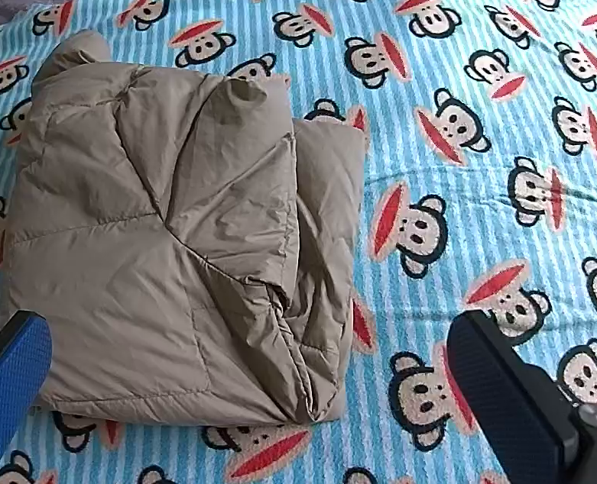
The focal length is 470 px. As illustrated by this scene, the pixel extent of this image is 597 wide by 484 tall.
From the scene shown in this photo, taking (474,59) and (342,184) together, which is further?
(474,59)

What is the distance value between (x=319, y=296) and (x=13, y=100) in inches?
17.10

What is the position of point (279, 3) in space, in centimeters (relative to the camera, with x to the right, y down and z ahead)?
(-1.8, -28.1, 50.5)

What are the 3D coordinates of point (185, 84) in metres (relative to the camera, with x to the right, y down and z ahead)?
(-0.088, -0.123, 0.345)

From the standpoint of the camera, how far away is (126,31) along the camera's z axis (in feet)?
1.611

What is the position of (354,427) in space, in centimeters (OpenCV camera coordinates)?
(4.5, 14.3, 34.1)

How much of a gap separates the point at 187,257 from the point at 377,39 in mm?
339

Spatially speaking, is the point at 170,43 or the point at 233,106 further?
the point at 170,43

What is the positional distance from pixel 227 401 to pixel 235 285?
0.258ft

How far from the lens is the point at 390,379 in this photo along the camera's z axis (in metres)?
0.358

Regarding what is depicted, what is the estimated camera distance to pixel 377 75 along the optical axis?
1.537ft

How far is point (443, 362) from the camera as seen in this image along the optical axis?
0.360 meters

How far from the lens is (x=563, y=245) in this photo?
400mm

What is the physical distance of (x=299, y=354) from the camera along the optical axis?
0.310 metres

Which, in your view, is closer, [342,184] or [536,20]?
[342,184]

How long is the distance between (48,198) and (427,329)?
320mm

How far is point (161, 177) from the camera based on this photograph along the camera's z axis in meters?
0.322

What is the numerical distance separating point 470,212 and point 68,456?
0.410 metres

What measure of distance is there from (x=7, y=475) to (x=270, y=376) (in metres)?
0.253

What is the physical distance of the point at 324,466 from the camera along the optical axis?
32.6cm

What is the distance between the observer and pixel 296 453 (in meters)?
0.333
